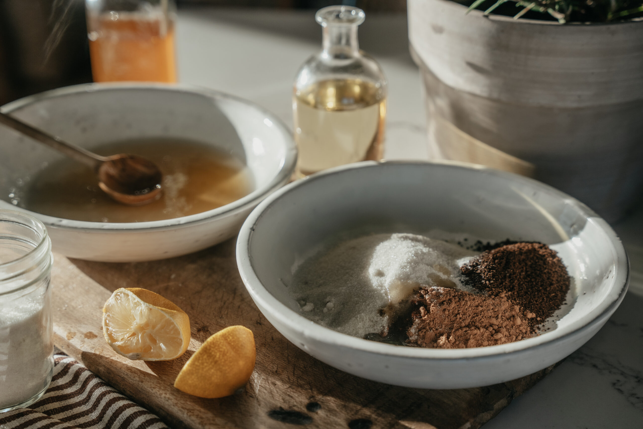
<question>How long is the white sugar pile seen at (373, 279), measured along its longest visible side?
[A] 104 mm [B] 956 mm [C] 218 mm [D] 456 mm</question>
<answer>A</answer>
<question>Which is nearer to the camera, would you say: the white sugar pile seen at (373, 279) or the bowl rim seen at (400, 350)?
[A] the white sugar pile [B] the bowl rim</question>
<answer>B</answer>
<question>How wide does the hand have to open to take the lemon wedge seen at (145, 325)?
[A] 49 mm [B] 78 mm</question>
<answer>A</answer>
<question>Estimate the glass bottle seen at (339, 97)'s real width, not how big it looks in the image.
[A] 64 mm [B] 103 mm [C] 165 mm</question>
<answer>A</answer>
